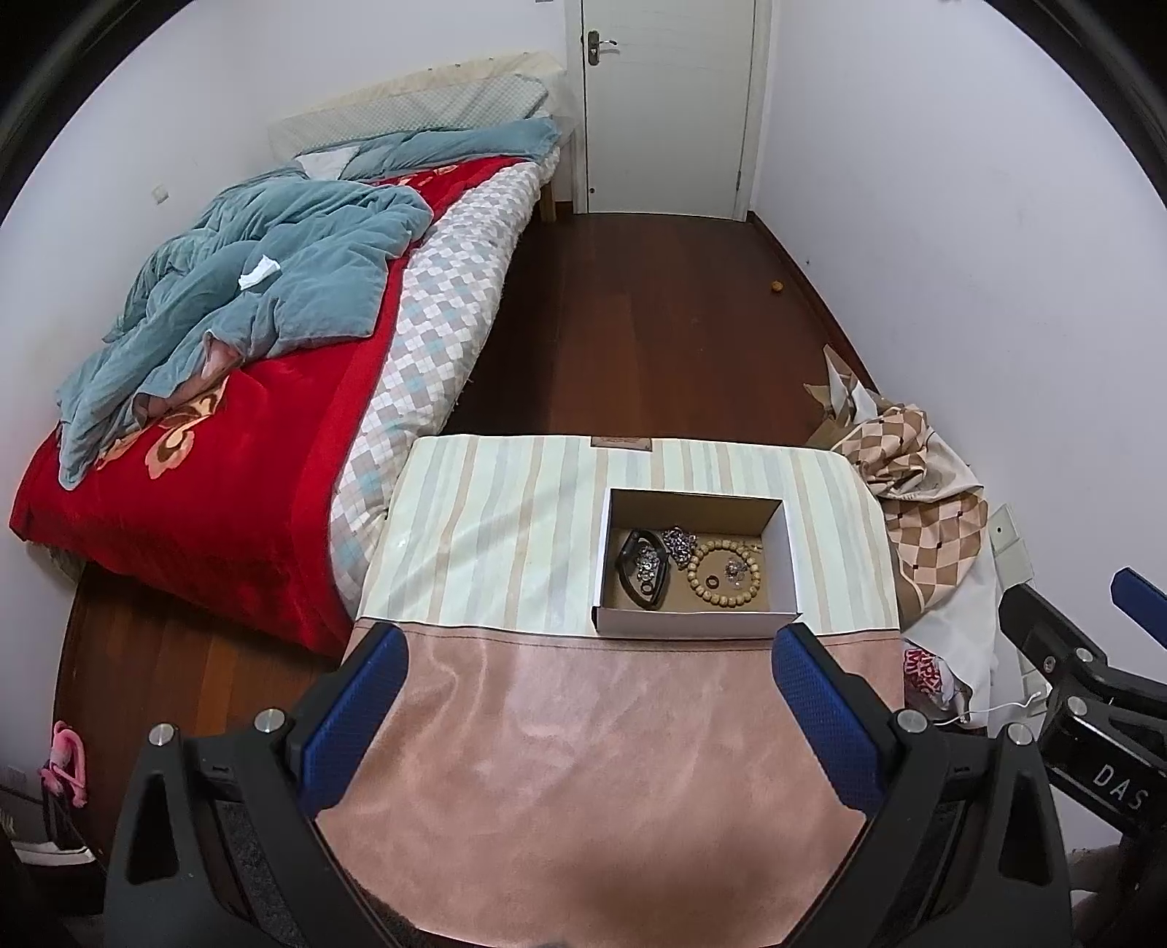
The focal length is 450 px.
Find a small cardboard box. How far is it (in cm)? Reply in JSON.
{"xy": [755, 521], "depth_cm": 43.5}
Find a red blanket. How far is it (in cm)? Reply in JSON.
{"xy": [212, 504], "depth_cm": 43.1}
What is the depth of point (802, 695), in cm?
8.9
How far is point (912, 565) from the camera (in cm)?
67.6
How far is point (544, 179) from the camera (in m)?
1.298
